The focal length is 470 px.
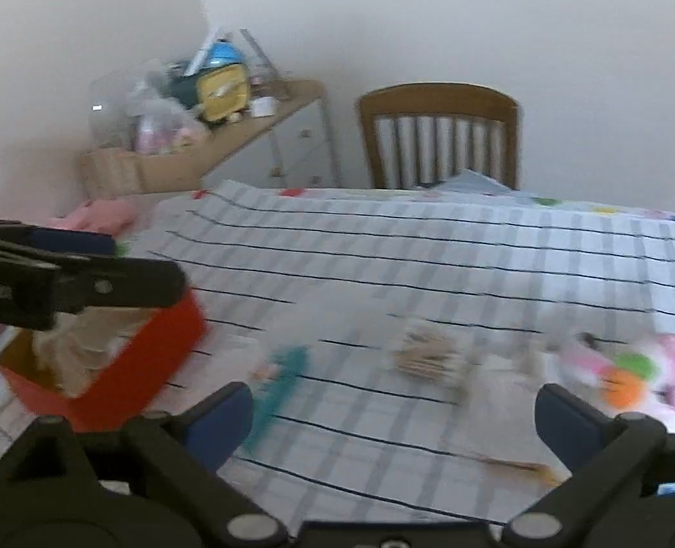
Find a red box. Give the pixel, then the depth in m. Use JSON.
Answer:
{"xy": [150, 360], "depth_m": 0.417}

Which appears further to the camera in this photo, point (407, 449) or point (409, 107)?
point (409, 107)

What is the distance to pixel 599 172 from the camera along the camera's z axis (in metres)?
1.142

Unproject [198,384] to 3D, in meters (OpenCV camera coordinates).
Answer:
(-0.122, 0.094, 0.397)

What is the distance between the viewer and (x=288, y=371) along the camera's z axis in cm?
39.9

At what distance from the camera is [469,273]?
490mm

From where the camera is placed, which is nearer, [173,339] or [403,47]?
[173,339]

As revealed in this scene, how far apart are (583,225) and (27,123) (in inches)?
41.09

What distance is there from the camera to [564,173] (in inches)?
46.71

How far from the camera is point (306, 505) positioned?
0.303 m

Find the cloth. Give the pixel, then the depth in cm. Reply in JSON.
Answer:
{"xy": [498, 406], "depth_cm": 30.4}

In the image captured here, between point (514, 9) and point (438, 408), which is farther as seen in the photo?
point (514, 9)

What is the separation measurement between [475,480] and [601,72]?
1112mm

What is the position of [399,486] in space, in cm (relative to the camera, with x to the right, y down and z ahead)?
(3.9, 14.4, 30.2)

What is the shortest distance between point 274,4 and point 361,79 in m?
0.345

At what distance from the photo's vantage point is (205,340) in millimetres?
483

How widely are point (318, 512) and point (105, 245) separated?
0.215 meters

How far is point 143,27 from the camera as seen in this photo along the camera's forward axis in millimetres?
1085

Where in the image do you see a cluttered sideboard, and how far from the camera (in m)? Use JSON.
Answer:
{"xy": [201, 141], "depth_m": 1.011}

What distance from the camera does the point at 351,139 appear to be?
1381mm
